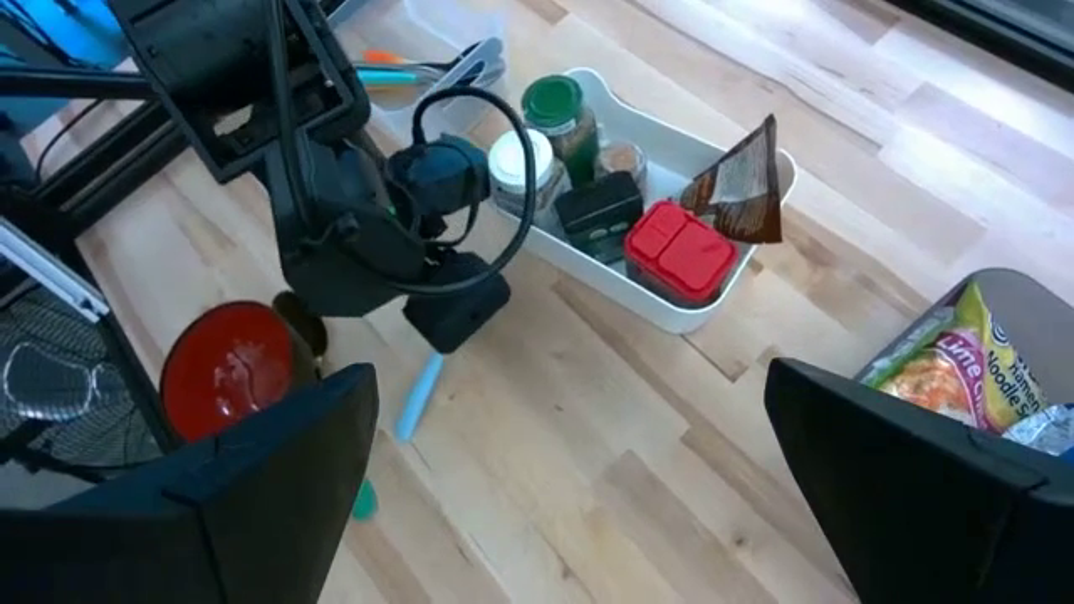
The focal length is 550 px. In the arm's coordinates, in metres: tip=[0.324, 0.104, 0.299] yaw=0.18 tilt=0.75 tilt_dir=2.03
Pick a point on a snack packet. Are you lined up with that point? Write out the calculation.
Snack packet: pixel (984, 378)
Where the gripper would land if lowered vertically: (655, 470)
Offset right in the picture ≈ 0.185 m
Offset up in the picture ≈ 0.044 m
Picture right, in the arm's axes = (cos(yaw), sin(yaw)) = (cos(0.18), sin(0.18)) = (0.984, 0.179)
Picture up, in the arm's axes = (-sin(yaw), cos(yaw)) = (-0.179, 0.984)
Move = offset right × picture right + offset up × picture up = 0.185 × (0.984, 0.179) + 0.044 × (-0.179, 0.984) = (0.174, 0.076) m
Goal = tip + move = (0.324, 0.104) + (0.174, 0.076) = (0.498, 0.180) m
Distance to move = √(0.174² + 0.076²) = 0.190 m
Lined up (within 0.02 m)? 0.190 ≥ 0.02, so no
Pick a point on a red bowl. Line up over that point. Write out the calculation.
Red bowl: pixel (235, 364)
Where the gripper would land if lowered vertically: (655, 470)
Offset right in the picture ≈ -0.324 m
Offset up in the picture ≈ 0.080 m
Picture right, in the arm's axes = (cos(yaw), sin(yaw)) = (cos(0.18), sin(0.18)) = (0.984, 0.179)
Picture up, in the arm's axes = (-sin(yaw), cos(yaw)) = (-0.179, 0.984)
Move = offset right × picture right + offset up × picture up = -0.324 × (0.984, 0.179) + 0.080 × (-0.179, 0.984) = (-0.333, 0.021) m
Goal = tip + move = (0.324, 0.104) + (-0.333, 0.021) = (-0.009, 0.125) m
Distance to move = √((-0.333)² + 0.021²) = 0.334 m
Lined up before the move (within 0.02 m)? 0.334 ≥ 0.02, so no
